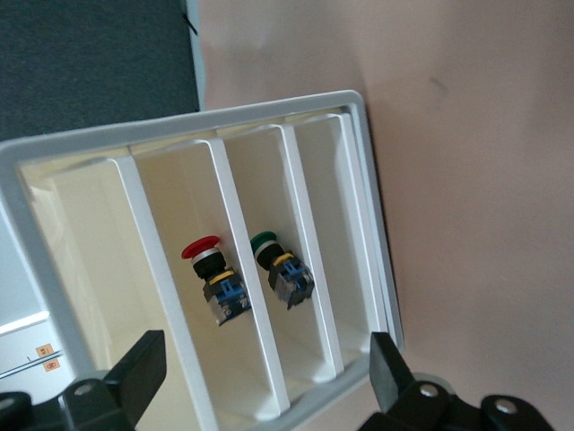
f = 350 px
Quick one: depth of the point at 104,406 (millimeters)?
About 97 mm from the camera.
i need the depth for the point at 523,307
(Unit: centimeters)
The camera is 26.0 cm from the point at 523,307.
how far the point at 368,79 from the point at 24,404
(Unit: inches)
Approximately 13.0 in.
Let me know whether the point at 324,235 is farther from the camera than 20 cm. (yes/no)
Yes.
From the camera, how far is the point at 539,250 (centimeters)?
24.0 cm or so.
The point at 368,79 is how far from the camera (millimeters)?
Roughly 327 mm from the viewpoint.
